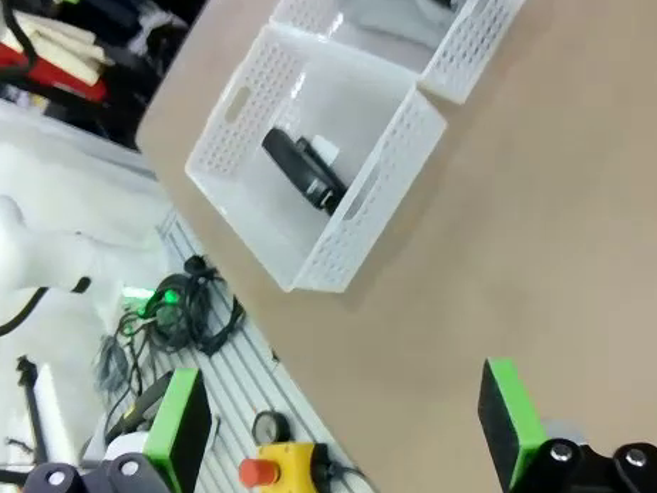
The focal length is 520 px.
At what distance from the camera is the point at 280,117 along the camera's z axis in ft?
2.14

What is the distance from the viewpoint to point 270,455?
63.0cm

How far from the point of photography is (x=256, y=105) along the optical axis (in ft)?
2.12

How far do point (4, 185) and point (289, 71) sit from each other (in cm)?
160.1

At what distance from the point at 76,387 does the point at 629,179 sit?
2140 mm

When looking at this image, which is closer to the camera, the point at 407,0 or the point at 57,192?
the point at 407,0

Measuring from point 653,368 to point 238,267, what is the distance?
481 millimetres

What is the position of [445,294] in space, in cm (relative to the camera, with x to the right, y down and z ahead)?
(9.9, 4.1, 42.9)

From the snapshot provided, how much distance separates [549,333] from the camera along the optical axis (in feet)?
1.18

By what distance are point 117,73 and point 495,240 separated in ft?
7.18

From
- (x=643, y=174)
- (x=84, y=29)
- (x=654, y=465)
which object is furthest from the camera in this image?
(x=84, y=29)

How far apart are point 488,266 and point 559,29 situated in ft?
0.74

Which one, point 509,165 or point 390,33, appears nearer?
point 509,165

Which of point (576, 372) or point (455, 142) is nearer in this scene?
point (576, 372)

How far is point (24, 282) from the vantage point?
0.80 metres

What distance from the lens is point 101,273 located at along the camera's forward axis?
923 mm

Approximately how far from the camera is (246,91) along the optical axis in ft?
2.09

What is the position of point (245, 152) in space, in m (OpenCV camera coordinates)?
(-0.110, -0.124, 0.671)

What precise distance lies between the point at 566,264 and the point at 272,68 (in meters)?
0.44

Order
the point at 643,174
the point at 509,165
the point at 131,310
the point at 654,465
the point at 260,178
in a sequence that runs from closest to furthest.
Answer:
the point at 654,465, the point at 643,174, the point at 509,165, the point at 260,178, the point at 131,310

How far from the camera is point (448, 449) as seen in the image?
389 millimetres

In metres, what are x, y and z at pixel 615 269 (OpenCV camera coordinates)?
(0.206, 0.018, 0.334)

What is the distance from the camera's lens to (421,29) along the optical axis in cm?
48.6
